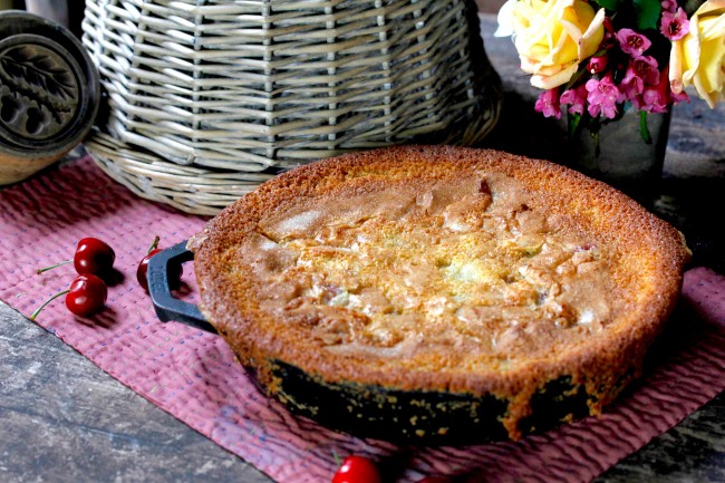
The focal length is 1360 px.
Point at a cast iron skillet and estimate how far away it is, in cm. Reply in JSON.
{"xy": [375, 398], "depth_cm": 64.8}
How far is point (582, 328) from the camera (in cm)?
67.7
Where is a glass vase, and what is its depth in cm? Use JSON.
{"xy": [624, 153], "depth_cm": 86.0}
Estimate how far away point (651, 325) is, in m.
0.669
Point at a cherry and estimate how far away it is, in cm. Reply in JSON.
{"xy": [90, 258], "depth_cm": 80.2}
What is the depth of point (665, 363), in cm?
72.6
